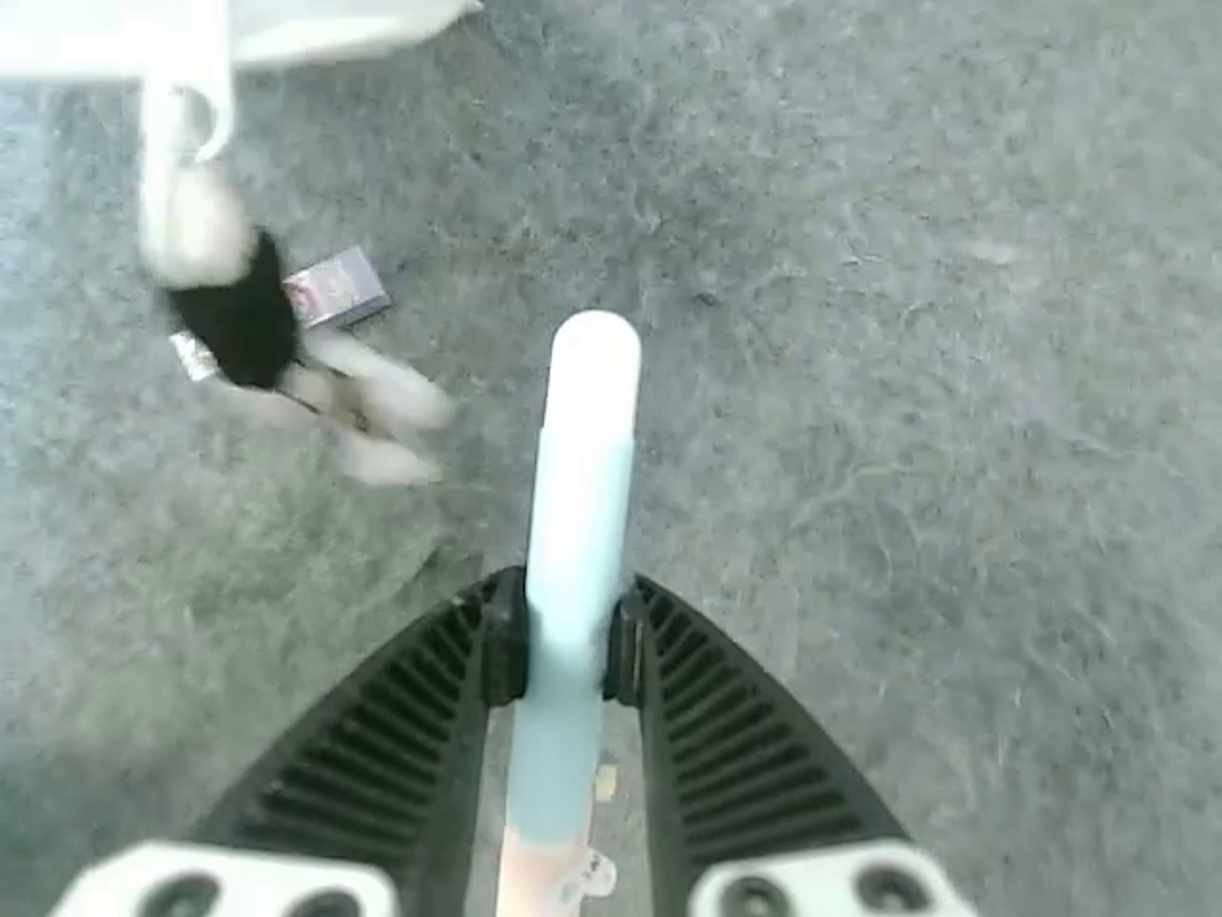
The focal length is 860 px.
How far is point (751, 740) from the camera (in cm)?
9.9
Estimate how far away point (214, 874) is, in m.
0.073
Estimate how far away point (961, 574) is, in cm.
28.4
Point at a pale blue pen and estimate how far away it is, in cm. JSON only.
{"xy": [577, 461], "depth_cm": 12.4}
